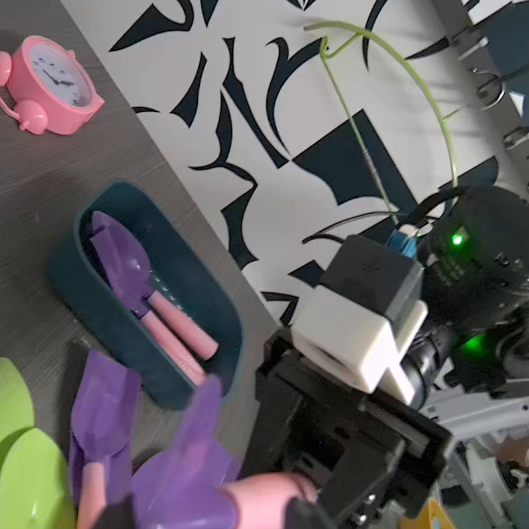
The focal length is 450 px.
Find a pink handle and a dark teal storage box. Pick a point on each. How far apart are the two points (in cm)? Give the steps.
Pink handle: pixel (201, 343), depth ~ 53.9 cm
Dark teal storage box: pixel (76, 279), depth ~ 41.7 cm
Difference in the image plane ~ 13.7 cm
Depth difference = 53.9 - 41.7 = 12.2 cm
Total distance = sqrt(difference in the image plane**2 + depth difference**2) = sqrt(13.7**2 + 12.2**2) = 18.3 cm
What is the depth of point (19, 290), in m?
0.416
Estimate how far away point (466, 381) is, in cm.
29.0
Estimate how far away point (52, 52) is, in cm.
56.1
